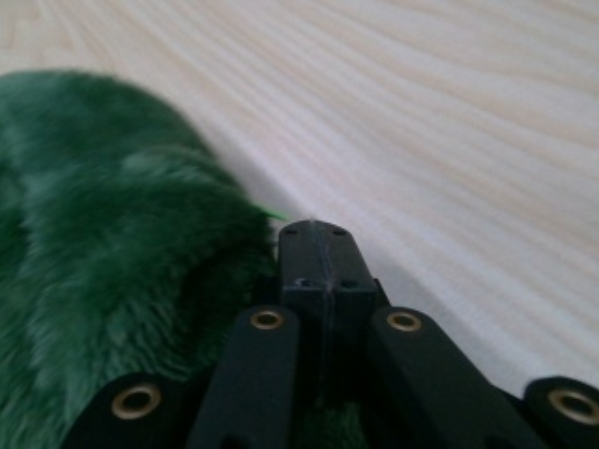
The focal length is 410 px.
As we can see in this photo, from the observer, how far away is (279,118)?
0.505ft

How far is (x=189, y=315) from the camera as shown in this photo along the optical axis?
0.273 feet

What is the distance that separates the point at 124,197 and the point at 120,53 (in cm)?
12.7

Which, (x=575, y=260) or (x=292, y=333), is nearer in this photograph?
(x=292, y=333)

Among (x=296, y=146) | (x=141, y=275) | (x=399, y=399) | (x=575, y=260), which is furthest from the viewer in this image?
(x=296, y=146)

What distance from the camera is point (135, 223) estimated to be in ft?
0.28

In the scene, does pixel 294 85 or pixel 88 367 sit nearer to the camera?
pixel 88 367

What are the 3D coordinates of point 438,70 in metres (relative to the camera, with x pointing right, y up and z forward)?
(0.052, 0.058, 0.155)

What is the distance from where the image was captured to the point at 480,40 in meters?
0.16

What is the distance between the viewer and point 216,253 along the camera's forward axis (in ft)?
0.30

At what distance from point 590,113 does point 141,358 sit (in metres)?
0.15

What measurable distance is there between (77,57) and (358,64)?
13.2 cm

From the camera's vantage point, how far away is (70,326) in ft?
0.25

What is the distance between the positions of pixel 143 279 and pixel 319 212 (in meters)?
0.07

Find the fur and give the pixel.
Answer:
[64,262]

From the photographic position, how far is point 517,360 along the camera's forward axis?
110 mm

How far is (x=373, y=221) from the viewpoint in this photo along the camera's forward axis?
0.430 ft

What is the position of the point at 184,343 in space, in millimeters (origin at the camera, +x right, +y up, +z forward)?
(-23, -24, 80)
